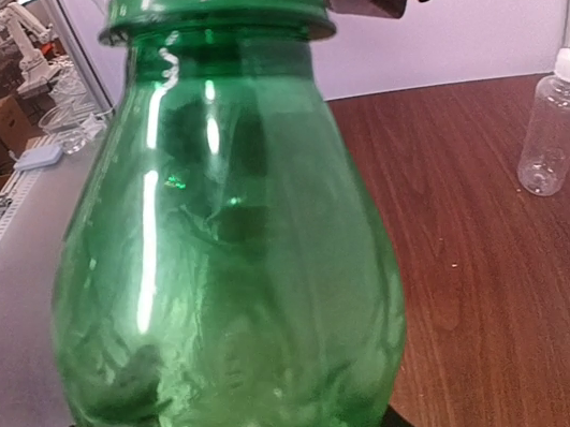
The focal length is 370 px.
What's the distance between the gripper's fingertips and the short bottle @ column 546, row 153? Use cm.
43.2 centimeters.
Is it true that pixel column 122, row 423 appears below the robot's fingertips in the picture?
Yes.
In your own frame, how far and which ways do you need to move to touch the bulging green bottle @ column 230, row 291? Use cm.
Left: 0.2 centimeters, up: 5.2 centimeters, back: 2.5 centimeters.
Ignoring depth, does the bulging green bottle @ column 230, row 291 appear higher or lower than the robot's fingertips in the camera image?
Higher.
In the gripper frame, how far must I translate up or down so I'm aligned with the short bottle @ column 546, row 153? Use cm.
Down: 2.1 centimeters.
